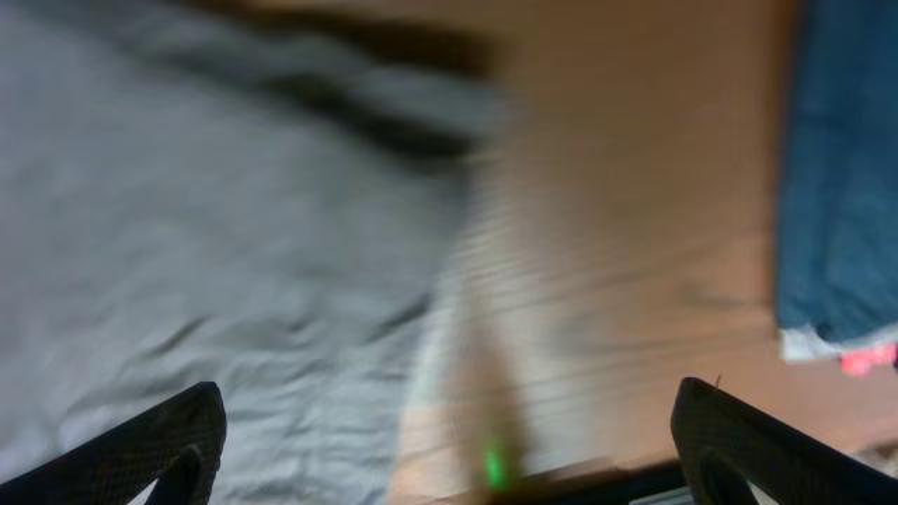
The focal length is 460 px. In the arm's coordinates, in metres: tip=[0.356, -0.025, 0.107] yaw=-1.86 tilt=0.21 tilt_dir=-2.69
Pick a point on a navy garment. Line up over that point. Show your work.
Navy garment: pixel (836, 247)
Going straight down, the gripper lands at: (406, 178)
Error right in the image ≈ 0.227 m
Error up in the image ≈ -0.049 m
Image right, in the arm's axes = (cos(yaw), sin(yaw)) = (cos(-1.86), sin(-1.86)) = (-0.285, -0.958)
Image up, in the arm's axes = (-sin(yaw), cos(yaw)) = (0.958, -0.285)
Move = error right · image right + error up · image up = 0.227 · (-0.285, -0.958) + (-0.049) · (0.958, -0.285) = (-0.112, -0.204) m
Target = tip + move = (0.356, -0.025) + (-0.112, -0.204) = (0.244, -0.229) m
Distance to move = √((-0.112)² + (-0.204)²) = 0.233 m
Lined up already (within 0.02 m)? 0.233 ≥ 0.02, so no
